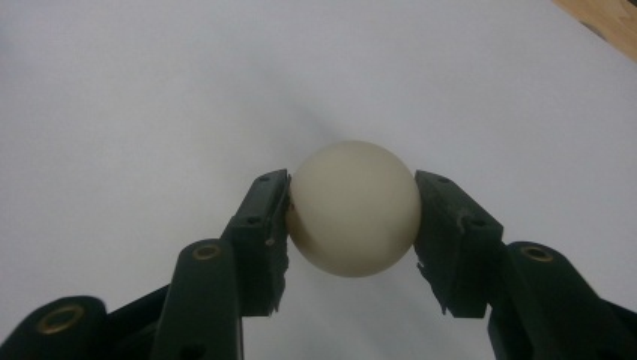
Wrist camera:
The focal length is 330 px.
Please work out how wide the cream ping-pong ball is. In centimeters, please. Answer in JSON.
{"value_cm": 3.7}
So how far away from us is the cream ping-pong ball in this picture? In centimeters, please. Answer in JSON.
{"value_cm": 8.7}
